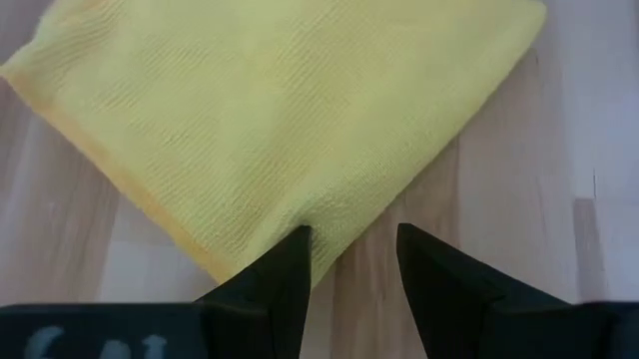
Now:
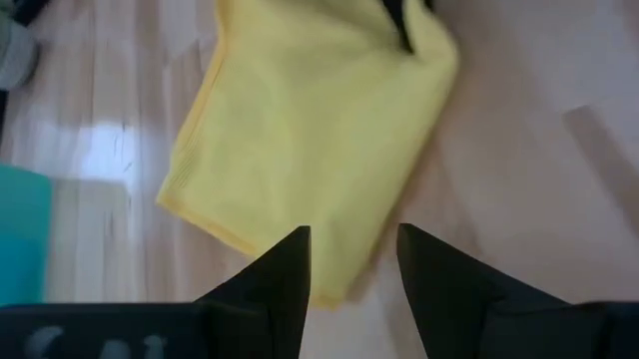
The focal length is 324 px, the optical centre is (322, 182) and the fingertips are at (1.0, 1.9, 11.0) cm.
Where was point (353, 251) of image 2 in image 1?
[341, 237]
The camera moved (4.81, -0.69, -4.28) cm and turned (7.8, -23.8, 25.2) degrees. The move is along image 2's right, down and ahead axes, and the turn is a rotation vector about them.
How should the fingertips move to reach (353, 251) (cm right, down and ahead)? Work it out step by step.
In image 1: (341, 237)
Lens distortion: small
Without the rotation = (341, 237) rotated by (-7.8, 23.8, -25.2) degrees = (525, 245)
Shift in x = 525 - 353 = 172 px
Pixels from centre = 525 - 322 = 203 px
Depth = (focal length × move right - pixels from centre × move ahead) / shift = (324 × 4.81 - 203 × (-4.28)) / 172 = (1558.44 - (-868.84)) / 172 = 2427.28 / 172 = 14.1 cm
Right of the camera = (x - centre x) × depth / focal length = (353 - 322) × 14.1 / 324 = 1.3 cm
Down from the camera = (y - centre y) × depth / focal length = (251 - 182) × 14.1 / 324 = 3.0 cm
Offset = (right, down, depth) - fingertips = (1.3, 3.0, 14.1) - (1.0, 1.9, 11.0) = (0.3, 1.1, 3.1) cm
If I closed now, would that point be between the fingertips? no
